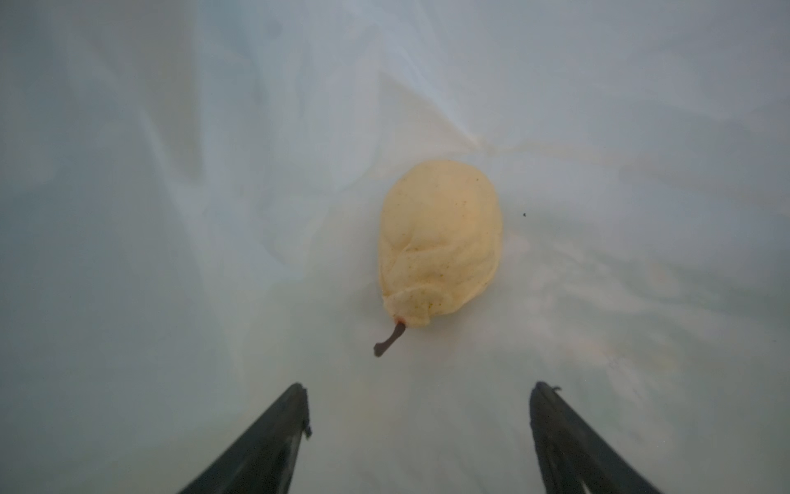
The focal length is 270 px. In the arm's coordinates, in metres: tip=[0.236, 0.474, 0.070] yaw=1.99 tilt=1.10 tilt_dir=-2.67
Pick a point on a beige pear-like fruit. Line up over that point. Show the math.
Beige pear-like fruit: pixel (440, 244)
Where the gripper would land: (426, 413)
Offset right in the picture ≈ 0.014 m
Offset up in the picture ≈ 0.061 m
Picture right, in the arm's axes = (cos(yaw), sin(yaw)) = (cos(1.99), sin(1.99)) = (-0.407, 0.913)
Picture up, in the arm's axes = (-sin(yaw), cos(yaw)) = (-0.913, -0.407)
Move = offset right × picture right + offset up × picture up = 0.014 × (-0.407, 0.913) + 0.061 × (-0.913, -0.407) = (-0.061, -0.012) m
Target = tip + move = (0.236, 0.474) + (-0.061, -0.012) = (0.175, 0.462) m
Length of the move = √((-0.061)² + (-0.012)²) = 0.062 m
Lined up before the move (within 0.02 m)? 0.062 ≥ 0.02, so no
